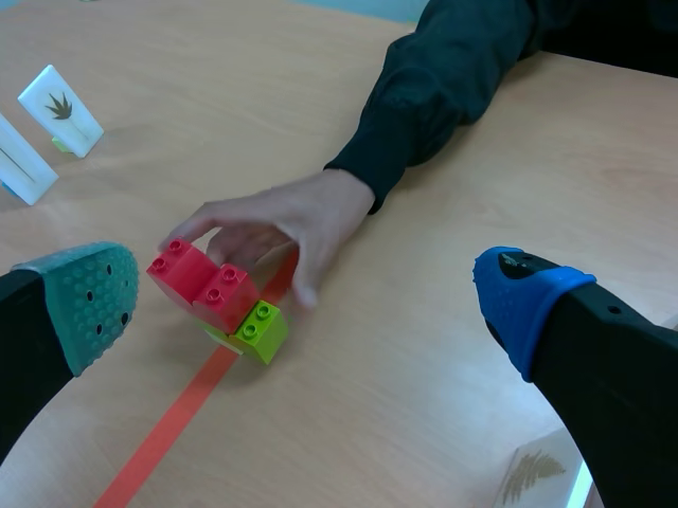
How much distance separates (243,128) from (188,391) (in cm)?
31.8

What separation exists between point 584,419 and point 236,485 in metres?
0.276

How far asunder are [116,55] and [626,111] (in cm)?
70.8

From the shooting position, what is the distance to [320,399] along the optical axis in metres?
0.317

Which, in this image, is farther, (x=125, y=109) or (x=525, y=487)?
(x=125, y=109)

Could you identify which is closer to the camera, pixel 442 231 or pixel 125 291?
pixel 125 291

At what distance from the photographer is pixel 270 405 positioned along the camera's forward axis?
0.318m

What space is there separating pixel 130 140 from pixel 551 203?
49.0 cm

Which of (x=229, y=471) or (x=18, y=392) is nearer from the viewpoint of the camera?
(x=18, y=392)

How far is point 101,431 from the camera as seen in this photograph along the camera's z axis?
0.316m

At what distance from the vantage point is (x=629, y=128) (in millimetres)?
449

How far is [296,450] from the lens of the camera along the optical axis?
0.298 metres

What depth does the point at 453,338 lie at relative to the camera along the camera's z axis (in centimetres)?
33.5

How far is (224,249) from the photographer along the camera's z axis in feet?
1.097

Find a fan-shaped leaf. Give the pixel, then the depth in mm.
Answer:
(59, 111), 456 mm

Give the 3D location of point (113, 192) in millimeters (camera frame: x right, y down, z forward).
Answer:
(-260, -68, 462)

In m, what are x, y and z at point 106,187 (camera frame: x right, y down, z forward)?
(-0.271, -0.073, 0.466)

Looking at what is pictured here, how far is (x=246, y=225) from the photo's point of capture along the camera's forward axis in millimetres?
331
